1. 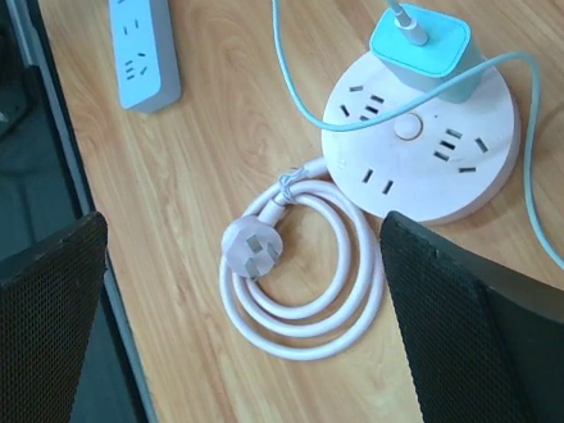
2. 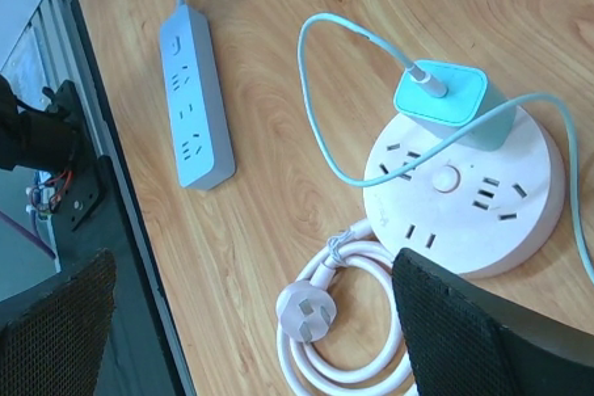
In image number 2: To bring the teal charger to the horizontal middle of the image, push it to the left.
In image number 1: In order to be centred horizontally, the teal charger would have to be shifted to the left.
